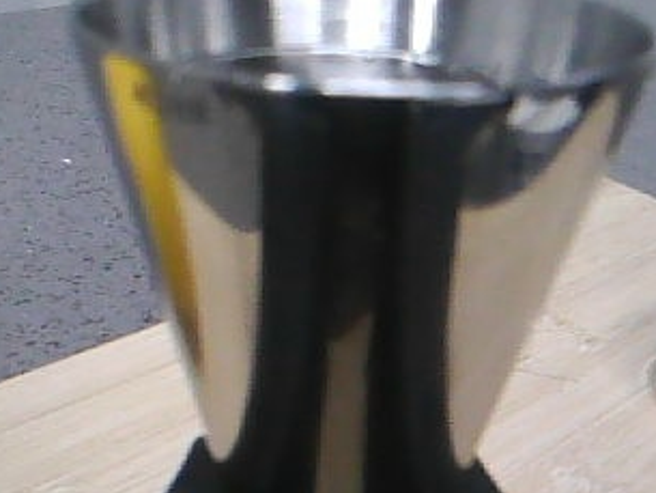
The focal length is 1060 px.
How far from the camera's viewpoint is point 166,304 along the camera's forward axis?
84mm

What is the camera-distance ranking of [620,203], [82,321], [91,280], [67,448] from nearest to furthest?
[67,448], [82,321], [91,280], [620,203]

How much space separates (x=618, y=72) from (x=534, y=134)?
12mm

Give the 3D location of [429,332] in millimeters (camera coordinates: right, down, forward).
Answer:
(7, 6, 74)

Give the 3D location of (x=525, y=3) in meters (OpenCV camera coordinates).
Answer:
(0.019, -0.023, 0.101)

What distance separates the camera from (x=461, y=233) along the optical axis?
0.220 feet

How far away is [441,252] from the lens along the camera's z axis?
6.8 cm

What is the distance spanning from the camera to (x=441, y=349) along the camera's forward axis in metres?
0.076

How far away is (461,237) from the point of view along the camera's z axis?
0.222ft

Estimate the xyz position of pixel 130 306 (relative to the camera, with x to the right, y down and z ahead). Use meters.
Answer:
(-0.059, 0.018, 0.319)

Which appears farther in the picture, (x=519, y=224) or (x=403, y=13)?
(x=403, y=13)

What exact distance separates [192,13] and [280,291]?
0.130 ft

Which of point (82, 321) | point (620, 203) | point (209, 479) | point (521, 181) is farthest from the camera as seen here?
point (620, 203)

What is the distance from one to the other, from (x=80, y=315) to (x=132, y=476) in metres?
0.096

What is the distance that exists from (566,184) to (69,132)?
38.5 centimetres

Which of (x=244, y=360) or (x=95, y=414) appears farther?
(x=95, y=414)

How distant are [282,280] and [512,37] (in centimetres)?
4.4

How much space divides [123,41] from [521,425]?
0.187 m

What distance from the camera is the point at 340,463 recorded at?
8.2 centimetres

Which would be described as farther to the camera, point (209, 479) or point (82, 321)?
point (82, 321)

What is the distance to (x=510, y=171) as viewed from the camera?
0.065 metres

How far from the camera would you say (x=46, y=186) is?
0.387 meters

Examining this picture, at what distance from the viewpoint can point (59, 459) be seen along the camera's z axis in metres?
0.228
